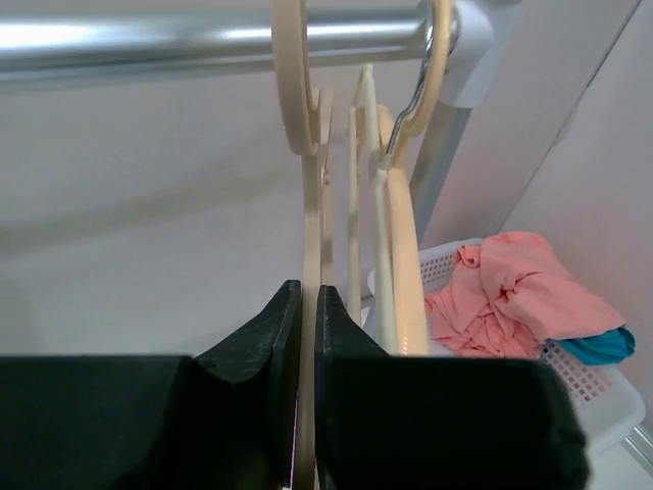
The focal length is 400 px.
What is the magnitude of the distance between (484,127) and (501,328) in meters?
0.311

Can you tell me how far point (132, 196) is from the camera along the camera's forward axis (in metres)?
0.367

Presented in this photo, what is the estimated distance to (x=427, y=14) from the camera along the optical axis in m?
0.155

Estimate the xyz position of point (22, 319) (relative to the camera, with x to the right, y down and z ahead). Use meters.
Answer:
(-0.311, 0.072, 0.406)

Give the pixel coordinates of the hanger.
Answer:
(312,203)

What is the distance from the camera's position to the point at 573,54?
0.536m

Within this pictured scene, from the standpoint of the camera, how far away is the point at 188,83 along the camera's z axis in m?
0.320

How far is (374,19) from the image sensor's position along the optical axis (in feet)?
0.491

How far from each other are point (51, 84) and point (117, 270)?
1.102ft

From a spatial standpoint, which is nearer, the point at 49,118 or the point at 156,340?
the point at 49,118

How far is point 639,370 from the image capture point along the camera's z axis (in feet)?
2.094

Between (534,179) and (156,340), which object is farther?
(534,179)

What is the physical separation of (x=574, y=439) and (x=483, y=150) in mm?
621

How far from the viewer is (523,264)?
0.585 metres

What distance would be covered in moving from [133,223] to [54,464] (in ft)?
1.308

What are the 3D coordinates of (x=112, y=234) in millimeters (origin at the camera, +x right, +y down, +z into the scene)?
(-207, -14, 386)

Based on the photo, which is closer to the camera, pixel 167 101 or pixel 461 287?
pixel 167 101

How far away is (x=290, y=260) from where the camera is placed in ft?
1.843
